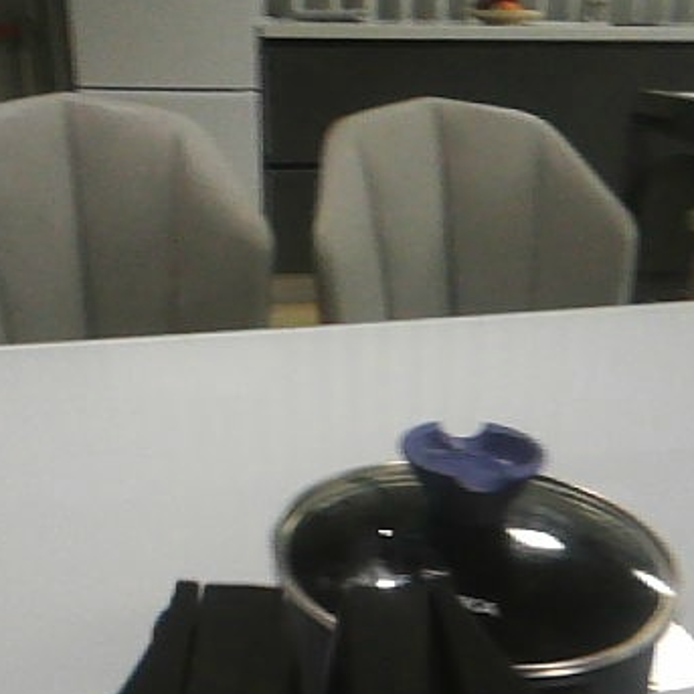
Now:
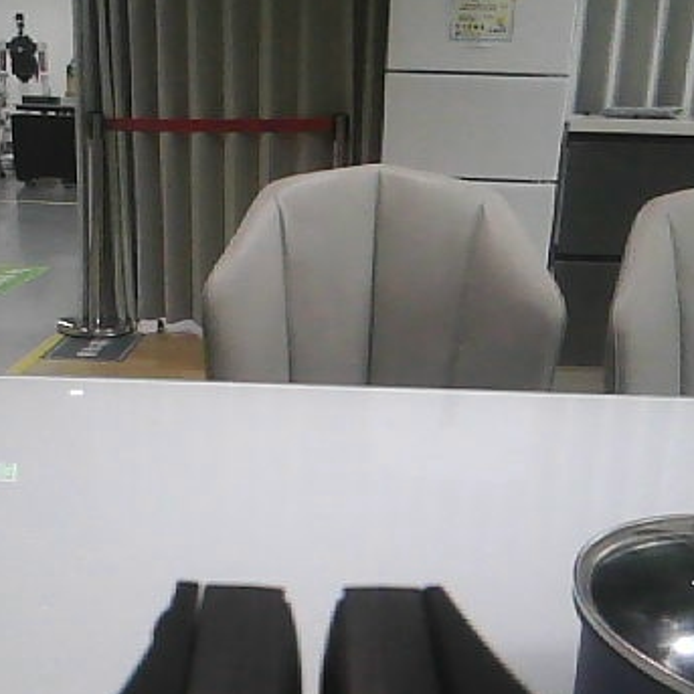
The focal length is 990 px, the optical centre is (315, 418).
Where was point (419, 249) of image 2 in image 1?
[122, 183]
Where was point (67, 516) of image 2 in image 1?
out of view
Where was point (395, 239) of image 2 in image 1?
[95, 174]
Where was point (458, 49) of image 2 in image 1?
out of view
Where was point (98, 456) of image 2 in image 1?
out of view
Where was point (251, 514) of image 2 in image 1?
out of view
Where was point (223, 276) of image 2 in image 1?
out of view
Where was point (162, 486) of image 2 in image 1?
out of view
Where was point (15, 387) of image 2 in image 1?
out of view
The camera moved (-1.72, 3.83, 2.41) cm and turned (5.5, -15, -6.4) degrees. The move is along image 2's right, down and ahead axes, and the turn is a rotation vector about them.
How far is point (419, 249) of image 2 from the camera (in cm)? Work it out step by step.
Same point in image 1: (122, 183)
Lens distortion: small
Corrected for the turn = (122, 183) rotated by (-5.5, 15, 6.4) degrees = (406, 279)
Shift in y = 279 − 249 = 30 px
Pixels from centre = 279 − 418 = -139 px
Depth = (focal length × move down − pixels from centre × move ahead) / shift = (990 × 3.83 − (-139) × 2.41) / 30 = (3791.7 − (-334.99)) / 30 = 4126.69 / 30 = 137.6 cm
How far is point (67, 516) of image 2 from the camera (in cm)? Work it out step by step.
Same point in image 1: out of view, so can't triangulate
Estimated depth ≈ 64.1 cm
